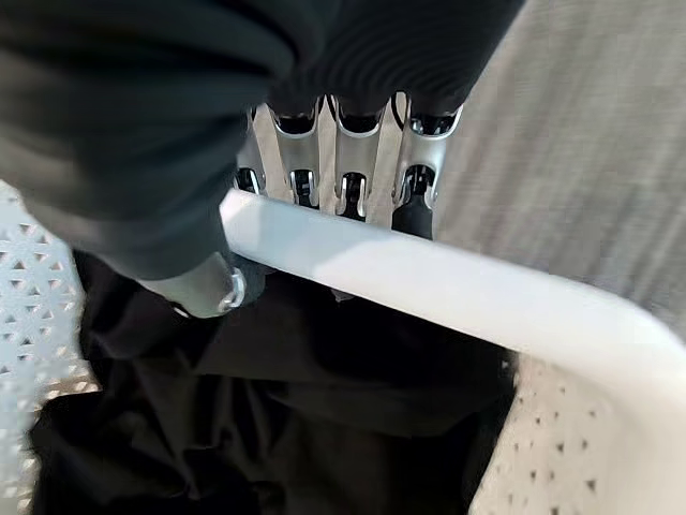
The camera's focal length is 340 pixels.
What depth would a depth sensor at the camera report for the spot at pixel (554, 403), in cm? Tell me briefly.

Around 10.4 centimetres.

Guess how far the spot at pixel (98, 494) is from the lens. Report lengths in cm. Tell me briefly.

The depth is 17.6 centimetres.

camera to the spot at pixel (302, 133) longer than camera to the spot at pixel (136, 428)? Answer yes or no.

no

From the spot at pixel (98, 494), how far is the spot at pixel (47, 307), in cm? Tell me briefly.

That's roughly 10.0 centimetres.

What distance is the spot at pixel (554, 327) from the camera at, in cm? Tell me briefly.

Close to 7.7 centimetres.

Is the spot at pixel (620, 420) or is the spot at pixel (47, 307) the farther one from the camera? Tell me briefly.

The spot at pixel (47, 307) is further.

From the spot at pixel (554, 327), how far is the spot at pixel (620, 420), in cm? Tell me briefly.

Best guess: 2.7 centimetres.

